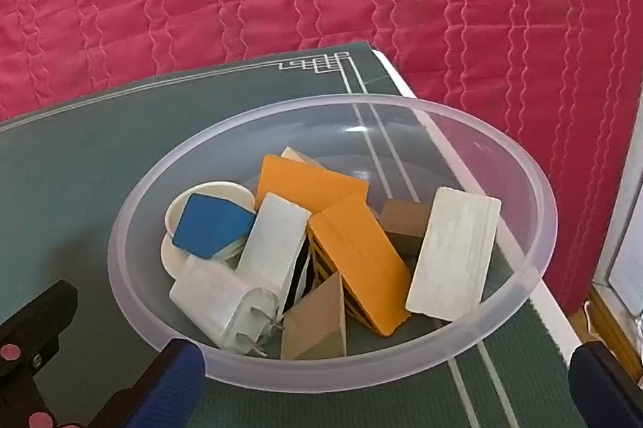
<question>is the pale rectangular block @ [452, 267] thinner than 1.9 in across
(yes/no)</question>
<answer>Yes.</answer>
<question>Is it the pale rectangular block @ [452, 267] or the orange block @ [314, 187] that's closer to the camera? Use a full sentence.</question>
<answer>The nearer to the camera, of the pale rectangular block @ [452, 267] and the orange block @ [314, 187], is the pale rectangular block.</answer>
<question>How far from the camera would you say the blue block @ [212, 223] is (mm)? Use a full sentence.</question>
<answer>The blue block @ [212, 223] appears at a camera distance of 185 mm.</answer>
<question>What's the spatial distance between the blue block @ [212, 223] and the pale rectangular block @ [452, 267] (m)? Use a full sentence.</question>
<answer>Between the blue block @ [212, 223] and the pale rectangular block @ [452, 267], the distance is 0.107 m.</answer>
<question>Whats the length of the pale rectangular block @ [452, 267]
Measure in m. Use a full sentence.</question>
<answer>Physically, the pale rectangular block @ [452, 267] is about 0.057 m in length.</answer>
